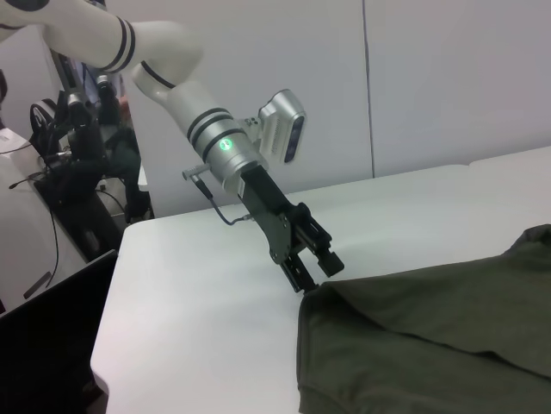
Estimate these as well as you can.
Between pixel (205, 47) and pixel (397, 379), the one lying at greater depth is pixel (205, 47).
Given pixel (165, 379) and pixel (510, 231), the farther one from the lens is pixel (510, 231).
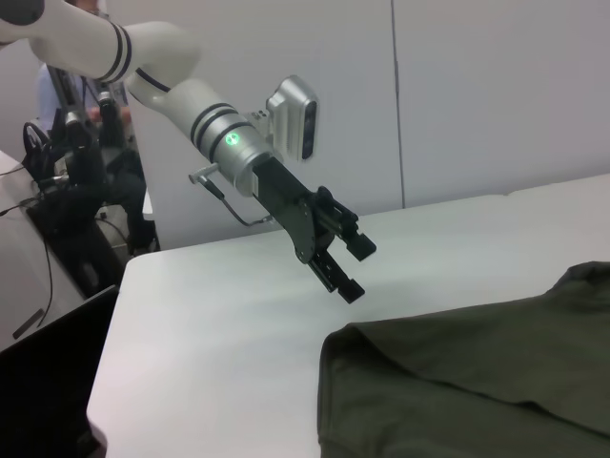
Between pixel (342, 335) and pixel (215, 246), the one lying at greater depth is pixel (215, 246).
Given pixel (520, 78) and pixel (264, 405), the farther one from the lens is pixel (520, 78).
